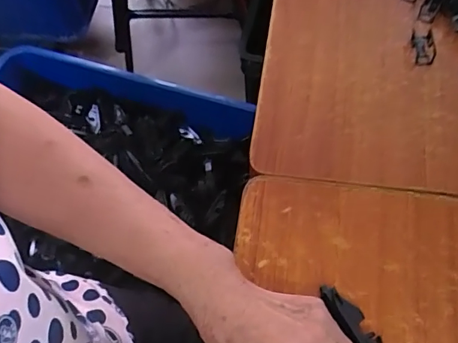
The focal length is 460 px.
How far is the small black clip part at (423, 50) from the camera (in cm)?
47.8
